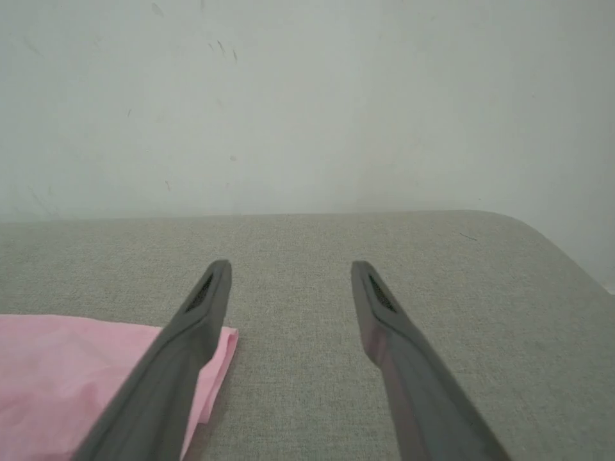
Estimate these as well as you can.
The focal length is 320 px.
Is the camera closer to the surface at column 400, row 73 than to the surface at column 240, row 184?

Yep

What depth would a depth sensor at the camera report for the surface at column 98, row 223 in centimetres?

43.5 cm

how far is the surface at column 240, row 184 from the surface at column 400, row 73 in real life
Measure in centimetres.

30.6 cm

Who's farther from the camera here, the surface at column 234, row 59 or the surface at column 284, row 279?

The surface at column 234, row 59

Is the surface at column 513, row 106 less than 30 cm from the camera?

Nope

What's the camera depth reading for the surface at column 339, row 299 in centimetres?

29.6 cm

